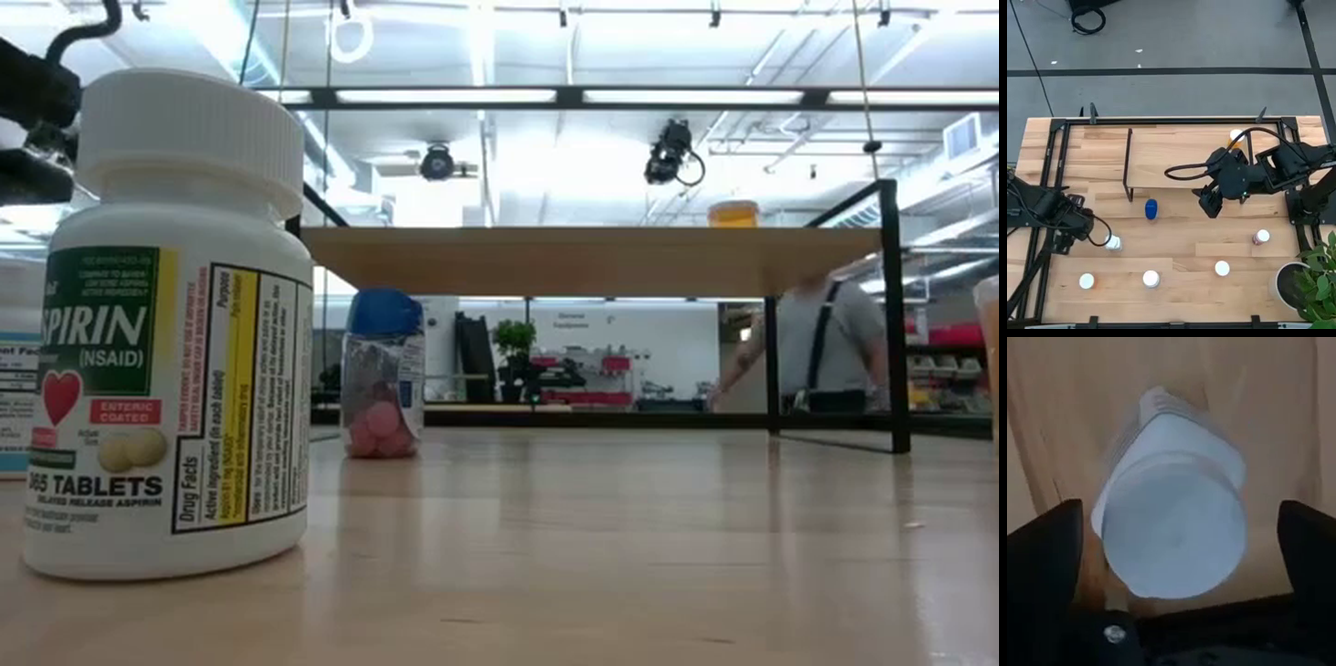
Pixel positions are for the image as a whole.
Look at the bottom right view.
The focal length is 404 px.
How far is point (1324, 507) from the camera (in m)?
0.200
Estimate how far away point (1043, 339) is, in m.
0.168
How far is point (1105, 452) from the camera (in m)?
0.185
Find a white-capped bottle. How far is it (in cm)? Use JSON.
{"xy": [1170, 513], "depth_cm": 10.5}
